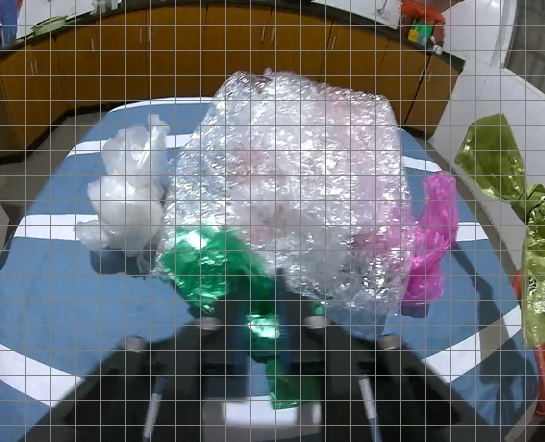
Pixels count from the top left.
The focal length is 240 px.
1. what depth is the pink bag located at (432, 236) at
Approx. 13.5 centimetres
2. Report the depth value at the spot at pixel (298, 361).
Approx. 6.5 centimetres
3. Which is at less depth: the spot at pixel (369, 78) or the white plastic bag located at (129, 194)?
The white plastic bag located at (129, 194)
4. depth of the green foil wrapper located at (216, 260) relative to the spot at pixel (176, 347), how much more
Approx. 4.8 centimetres
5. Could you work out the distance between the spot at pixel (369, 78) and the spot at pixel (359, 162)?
Approx. 166.0 centimetres
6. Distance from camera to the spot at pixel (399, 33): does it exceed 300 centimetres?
No
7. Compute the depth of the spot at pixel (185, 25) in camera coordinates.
Approx. 100.4 centimetres
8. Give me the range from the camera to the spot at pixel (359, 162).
Approx. 15.0 centimetres
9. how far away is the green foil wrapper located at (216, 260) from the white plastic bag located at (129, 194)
Approx. 6.8 centimetres
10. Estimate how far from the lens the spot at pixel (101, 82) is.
Approx. 113.7 centimetres
